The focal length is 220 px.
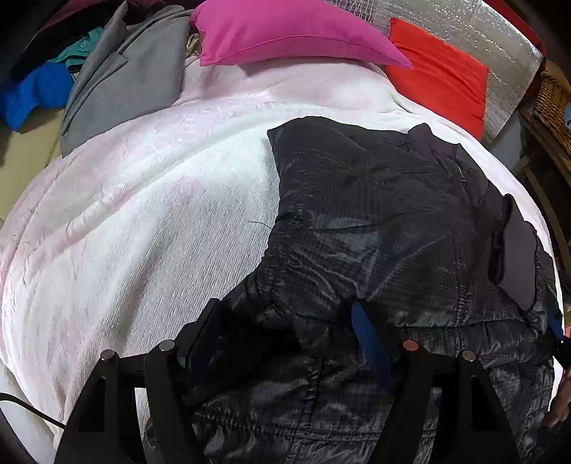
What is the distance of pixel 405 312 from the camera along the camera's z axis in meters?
0.103

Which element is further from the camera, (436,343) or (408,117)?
(408,117)

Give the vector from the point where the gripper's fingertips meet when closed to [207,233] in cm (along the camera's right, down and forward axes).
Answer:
(-6.0, -4.3, 3.2)

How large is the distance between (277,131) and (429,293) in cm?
18.8

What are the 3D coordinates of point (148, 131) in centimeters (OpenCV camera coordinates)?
(-19.5, -16.2, 23.8)

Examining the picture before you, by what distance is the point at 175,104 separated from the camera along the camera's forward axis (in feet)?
0.968

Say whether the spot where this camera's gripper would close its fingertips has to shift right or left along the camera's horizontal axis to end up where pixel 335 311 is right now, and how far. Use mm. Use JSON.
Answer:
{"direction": "right", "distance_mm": 25}

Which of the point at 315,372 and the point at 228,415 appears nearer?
the point at 228,415

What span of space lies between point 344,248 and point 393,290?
0.119ft

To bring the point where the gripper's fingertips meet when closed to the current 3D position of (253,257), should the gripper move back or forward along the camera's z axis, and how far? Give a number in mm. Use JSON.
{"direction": "forward", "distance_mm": 27}

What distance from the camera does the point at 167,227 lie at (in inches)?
6.34

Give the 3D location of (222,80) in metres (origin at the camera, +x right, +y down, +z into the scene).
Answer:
(-0.118, -0.311, 0.315)

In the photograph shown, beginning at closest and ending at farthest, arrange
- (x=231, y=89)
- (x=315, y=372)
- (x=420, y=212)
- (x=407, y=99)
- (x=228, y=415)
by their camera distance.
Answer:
(x=228, y=415)
(x=315, y=372)
(x=420, y=212)
(x=231, y=89)
(x=407, y=99)

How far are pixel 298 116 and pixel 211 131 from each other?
12.6 centimetres

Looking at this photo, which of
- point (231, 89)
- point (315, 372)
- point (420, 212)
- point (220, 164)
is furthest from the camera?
point (231, 89)

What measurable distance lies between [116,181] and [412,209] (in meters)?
0.287

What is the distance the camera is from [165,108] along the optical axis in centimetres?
28.6

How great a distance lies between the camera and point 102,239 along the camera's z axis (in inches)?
5.84

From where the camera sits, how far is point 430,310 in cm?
10.2

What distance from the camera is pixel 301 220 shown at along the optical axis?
12.8cm

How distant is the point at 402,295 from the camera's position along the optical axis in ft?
0.348

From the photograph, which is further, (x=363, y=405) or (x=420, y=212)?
(x=420, y=212)

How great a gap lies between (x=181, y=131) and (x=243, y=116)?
8.4cm

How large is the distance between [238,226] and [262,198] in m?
0.035

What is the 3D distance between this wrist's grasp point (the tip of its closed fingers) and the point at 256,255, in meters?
0.044

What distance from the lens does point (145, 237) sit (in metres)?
0.154

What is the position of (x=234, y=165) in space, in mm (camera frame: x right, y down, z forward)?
(-50, -78, 202)
